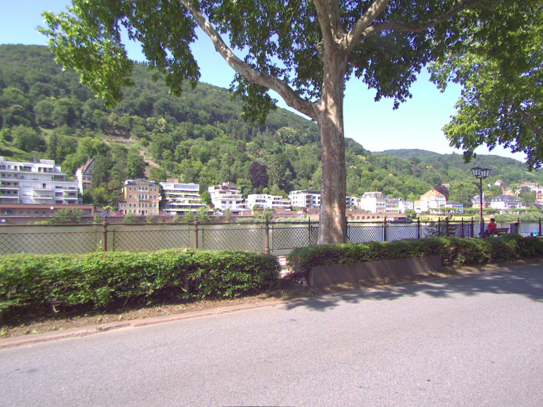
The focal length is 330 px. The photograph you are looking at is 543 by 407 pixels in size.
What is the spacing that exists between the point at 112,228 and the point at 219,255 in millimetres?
4398

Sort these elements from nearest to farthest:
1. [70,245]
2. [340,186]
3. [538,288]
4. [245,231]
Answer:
[538,288]
[70,245]
[340,186]
[245,231]

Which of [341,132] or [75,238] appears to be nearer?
[75,238]

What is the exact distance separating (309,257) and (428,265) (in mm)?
4088

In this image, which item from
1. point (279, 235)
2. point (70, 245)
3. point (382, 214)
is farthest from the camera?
point (382, 214)

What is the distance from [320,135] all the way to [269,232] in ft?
11.9

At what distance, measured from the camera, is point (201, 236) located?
396 inches

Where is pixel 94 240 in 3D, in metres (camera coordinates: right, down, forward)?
(-4.70, 0.96, 8.71)

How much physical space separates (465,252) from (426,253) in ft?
6.24

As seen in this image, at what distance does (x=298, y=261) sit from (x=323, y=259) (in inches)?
23.0

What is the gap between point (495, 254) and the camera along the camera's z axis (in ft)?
36.1

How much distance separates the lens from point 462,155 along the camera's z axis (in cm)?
2893

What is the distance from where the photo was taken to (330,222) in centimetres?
950

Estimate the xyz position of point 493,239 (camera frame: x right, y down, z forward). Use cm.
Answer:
(701, 111, 1081)

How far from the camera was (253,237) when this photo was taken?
36.2 feet

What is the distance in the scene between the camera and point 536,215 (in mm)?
25669

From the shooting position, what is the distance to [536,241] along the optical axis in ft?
41.1

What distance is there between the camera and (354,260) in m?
7.66

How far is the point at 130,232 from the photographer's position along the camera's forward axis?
8.89 meters

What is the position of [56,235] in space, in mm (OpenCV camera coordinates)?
(-5302, 753, 8052)

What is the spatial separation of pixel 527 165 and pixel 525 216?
11546mm

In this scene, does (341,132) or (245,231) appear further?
(245,231)

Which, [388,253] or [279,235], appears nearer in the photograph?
[388,253]
